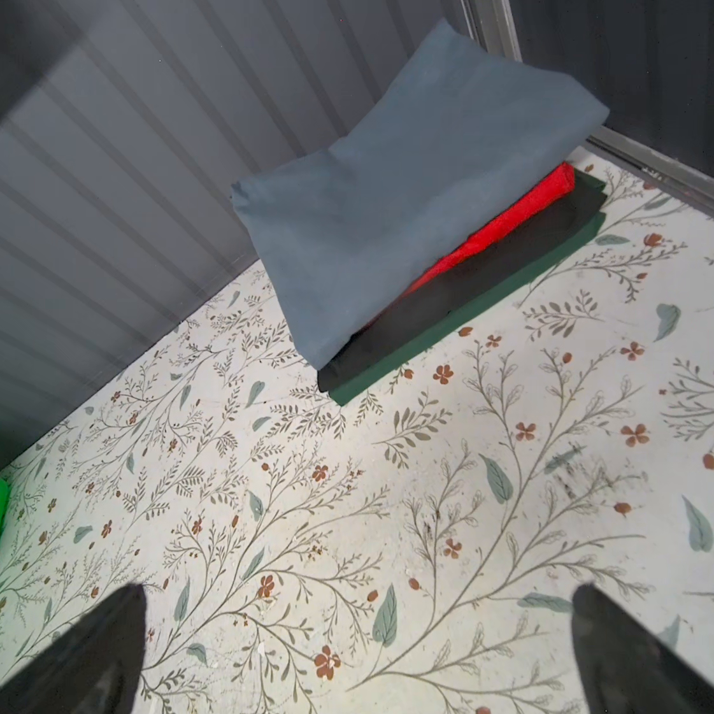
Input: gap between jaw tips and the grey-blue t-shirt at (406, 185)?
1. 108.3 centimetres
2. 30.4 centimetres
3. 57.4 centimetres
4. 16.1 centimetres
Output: 2. 30.4 centimetres
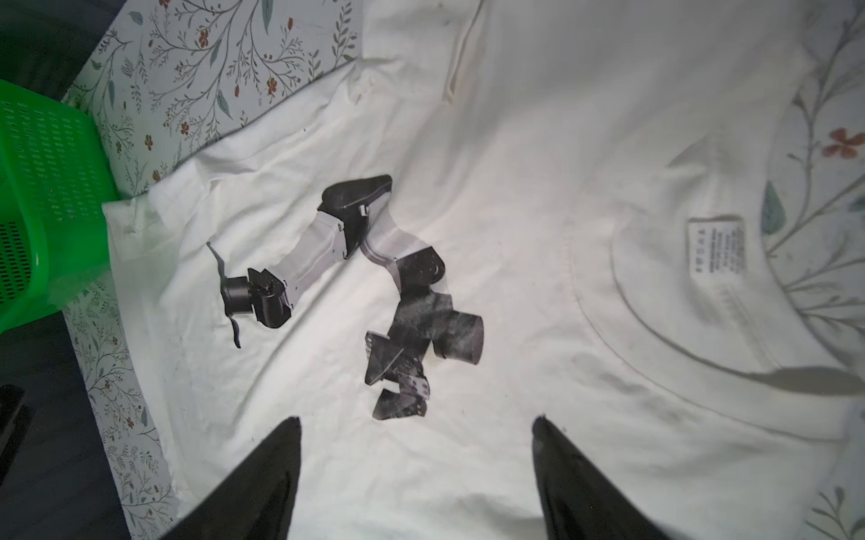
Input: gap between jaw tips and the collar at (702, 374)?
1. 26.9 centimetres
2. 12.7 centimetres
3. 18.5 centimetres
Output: 3. 18.5 centimetres
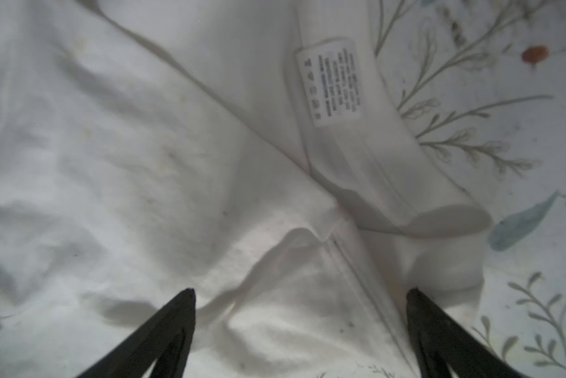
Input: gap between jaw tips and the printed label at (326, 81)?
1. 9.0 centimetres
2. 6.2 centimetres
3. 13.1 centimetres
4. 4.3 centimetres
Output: 1. 9.0 centimetres
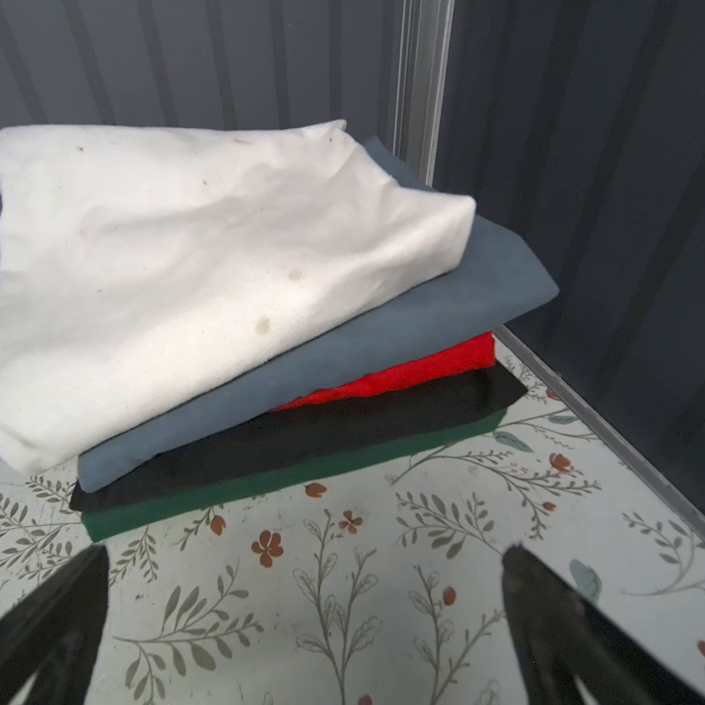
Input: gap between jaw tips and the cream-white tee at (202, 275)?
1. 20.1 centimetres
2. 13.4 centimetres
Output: 2. 13.4 centimetres
